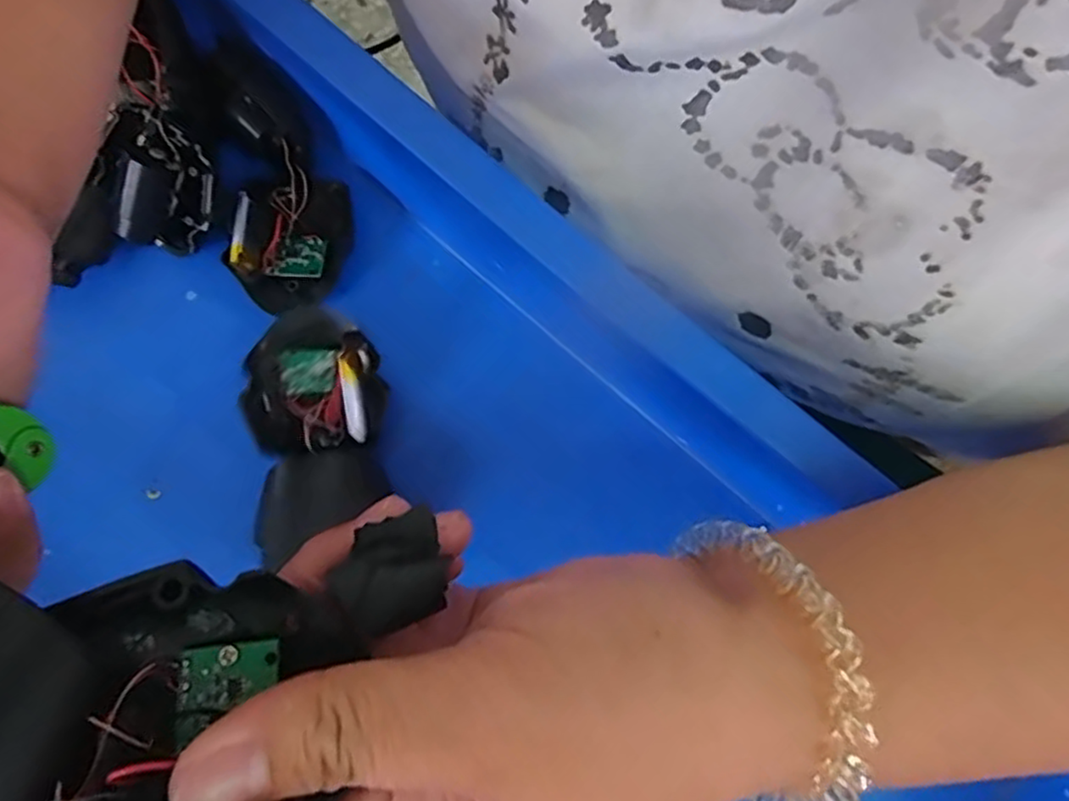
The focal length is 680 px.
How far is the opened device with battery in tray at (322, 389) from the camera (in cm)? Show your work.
Opposite edges: (314, 305), (314, 452)
True size ≈ 5.9 cm
Apparent size = 452 - 305 = 147 px
Distance from the camera = focal length * true size / apparent size = 680 * 5.9 / 147 = 27.3 cm
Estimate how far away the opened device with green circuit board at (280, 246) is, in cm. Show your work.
Opposite edges: (280, 178), (280, 313)
True size ≈ 5.7 cm
Apparent size = 313 - 178 = 135 px
Distance from the camera = focal length * true size / apparent size = 680 * 5.7 / 135 = 28.7 cm
